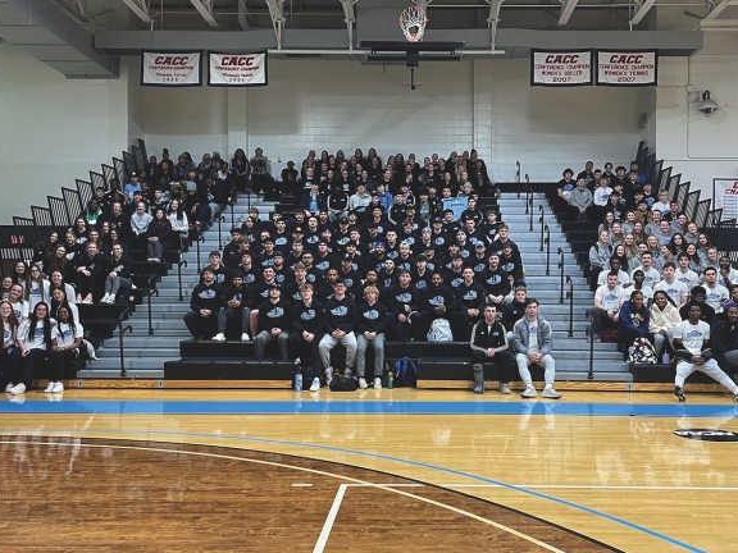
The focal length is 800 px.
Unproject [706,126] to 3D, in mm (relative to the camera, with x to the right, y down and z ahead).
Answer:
(8552, -3816, 19716)

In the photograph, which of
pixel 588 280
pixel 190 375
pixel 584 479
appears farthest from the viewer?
pixel 588 280

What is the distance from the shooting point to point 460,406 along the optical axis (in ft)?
33.1

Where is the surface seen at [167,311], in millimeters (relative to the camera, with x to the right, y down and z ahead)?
(-3627, 635, 14550)

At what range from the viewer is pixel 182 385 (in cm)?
1178

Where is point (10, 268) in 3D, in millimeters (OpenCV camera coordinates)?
(-8470, -197, 19339)

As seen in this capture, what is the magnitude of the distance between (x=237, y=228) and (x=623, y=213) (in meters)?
8.13

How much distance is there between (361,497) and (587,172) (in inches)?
578

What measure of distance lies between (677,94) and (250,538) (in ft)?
60.3

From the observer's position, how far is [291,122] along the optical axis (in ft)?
72.2

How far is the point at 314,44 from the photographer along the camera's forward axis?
18503 millimetres

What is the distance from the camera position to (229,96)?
71.7ft

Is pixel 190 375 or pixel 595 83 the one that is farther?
pixel 595 83

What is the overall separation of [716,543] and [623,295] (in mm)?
8413

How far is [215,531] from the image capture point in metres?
5.01

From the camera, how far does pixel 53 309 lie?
12032 millimetres

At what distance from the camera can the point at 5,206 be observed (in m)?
20.9

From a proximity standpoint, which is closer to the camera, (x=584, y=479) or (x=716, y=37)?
(x=584, y=479)

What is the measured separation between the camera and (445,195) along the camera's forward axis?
17201 mm

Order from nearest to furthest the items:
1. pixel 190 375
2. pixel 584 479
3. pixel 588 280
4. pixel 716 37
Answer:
pixel 584 479 < pixel 190 375 < pixel 588 280 < pixel 716 37

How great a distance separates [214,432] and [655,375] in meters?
6.58

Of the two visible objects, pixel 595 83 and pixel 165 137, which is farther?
pixel 165 137

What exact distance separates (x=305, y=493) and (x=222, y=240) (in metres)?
12.3
